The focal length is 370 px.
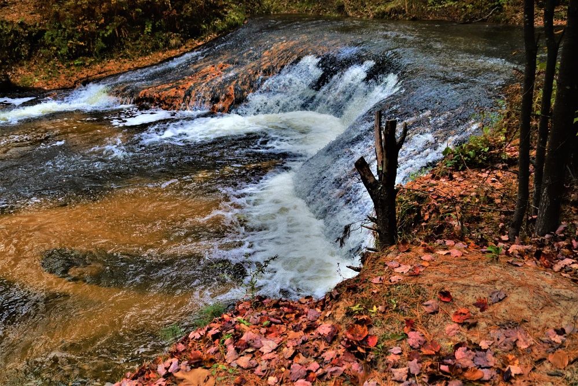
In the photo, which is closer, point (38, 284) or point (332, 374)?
point (332, 374)

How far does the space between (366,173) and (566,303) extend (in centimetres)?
184

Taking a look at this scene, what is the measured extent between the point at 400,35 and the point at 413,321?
1108cm

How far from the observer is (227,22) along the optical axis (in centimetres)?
1712

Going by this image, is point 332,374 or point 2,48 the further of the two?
point 2,48

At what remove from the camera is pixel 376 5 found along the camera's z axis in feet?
55.7

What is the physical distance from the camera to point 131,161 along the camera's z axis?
8562mm

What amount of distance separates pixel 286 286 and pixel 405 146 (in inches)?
121

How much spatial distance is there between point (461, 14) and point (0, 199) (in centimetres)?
1618

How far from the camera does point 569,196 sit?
3.78 m

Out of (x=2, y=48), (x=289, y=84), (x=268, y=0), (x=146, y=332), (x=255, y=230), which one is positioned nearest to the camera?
(x=146, y=332)

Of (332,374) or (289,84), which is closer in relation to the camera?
(332,374)

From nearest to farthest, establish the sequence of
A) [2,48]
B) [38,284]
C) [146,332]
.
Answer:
[146,332], [38,284], [2,48]

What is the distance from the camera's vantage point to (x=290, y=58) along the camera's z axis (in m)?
11.8

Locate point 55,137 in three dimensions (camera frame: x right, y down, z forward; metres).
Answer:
(-6.30, -1.49, 10.11)

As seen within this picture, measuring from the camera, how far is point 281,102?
11070mm

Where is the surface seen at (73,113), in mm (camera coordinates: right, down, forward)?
(-6917, -2531, 12000)

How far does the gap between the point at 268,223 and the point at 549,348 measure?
173 inches

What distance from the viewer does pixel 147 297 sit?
184 inches

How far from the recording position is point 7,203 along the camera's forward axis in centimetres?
685

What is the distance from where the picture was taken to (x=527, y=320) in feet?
8.64

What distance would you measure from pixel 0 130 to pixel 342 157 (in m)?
10.2

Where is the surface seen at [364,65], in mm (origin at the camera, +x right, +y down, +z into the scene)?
(1989, -3373, 9898)
